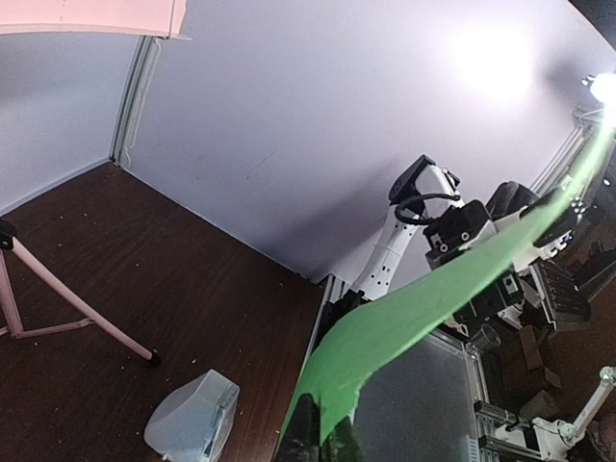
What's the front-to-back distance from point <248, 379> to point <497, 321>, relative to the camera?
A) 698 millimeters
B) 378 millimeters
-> A)
